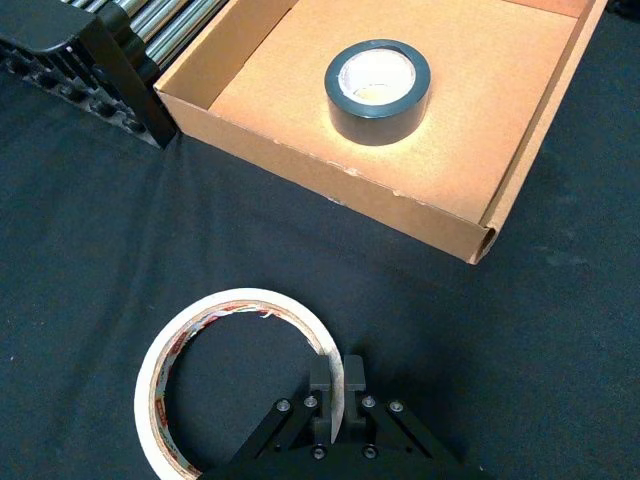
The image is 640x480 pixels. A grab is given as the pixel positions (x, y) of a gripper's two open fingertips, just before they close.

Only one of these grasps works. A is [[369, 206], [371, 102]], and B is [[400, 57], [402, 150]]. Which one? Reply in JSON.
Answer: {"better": "B", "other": "blocked"}

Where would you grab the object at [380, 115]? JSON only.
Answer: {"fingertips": [[310, 105], [443, 99]]}

